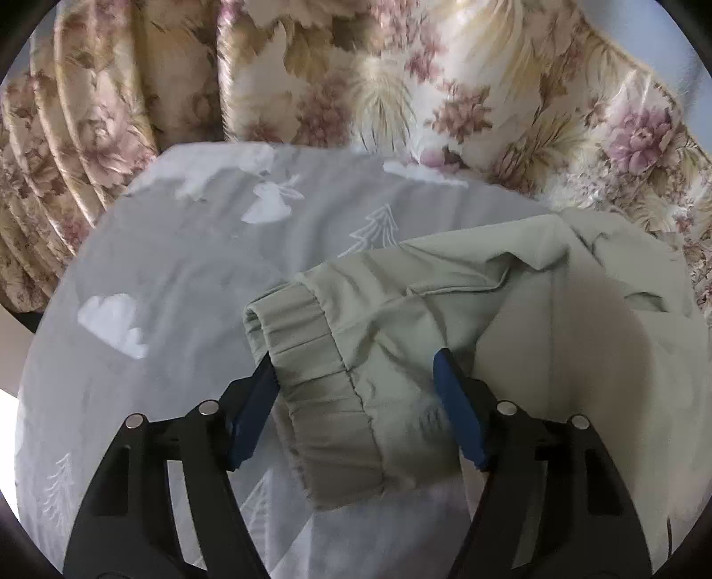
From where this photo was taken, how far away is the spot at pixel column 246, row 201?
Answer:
The spot at pixel column 246, row 201 is at a depth of 18.6 cm.
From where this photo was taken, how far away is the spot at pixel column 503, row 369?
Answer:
The spot at pixel column 503, row 369 is at a depth of 10.5 cm.
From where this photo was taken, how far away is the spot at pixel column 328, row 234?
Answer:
The spot at pixel column 328, row 234 is at a depth of 17.3 cm.
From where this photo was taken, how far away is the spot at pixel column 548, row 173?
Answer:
The spot at pixel column 548, row 173 is at a depth of 30.5 cm.
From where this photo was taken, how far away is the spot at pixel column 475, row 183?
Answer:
The spot at pixel column 475, row 183 is at a depth of 23.3 cm.
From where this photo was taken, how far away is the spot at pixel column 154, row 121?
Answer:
The spot at pixel column 154, row 121 is at a depth of 21.5 cm.
